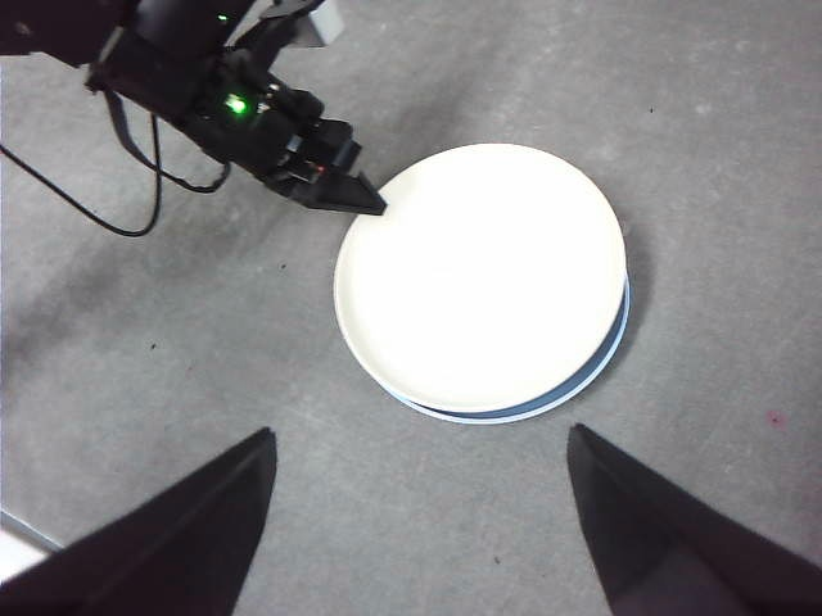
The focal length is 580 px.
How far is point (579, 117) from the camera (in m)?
0.507
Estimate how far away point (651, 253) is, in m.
0.432
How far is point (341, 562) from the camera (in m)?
0.368
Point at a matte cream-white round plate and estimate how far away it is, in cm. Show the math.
Pixel: (478, 294)
Edges: (387, 388), (575, 169)
Size in pixels = sqrt((575 - 387)**2 + (388 - 169)**2) = 289 px
Real size ~ 20.1 cm
Depth = focal length * real size / size in pixels = 580 * 20.1 / 289 = 40.3 cm
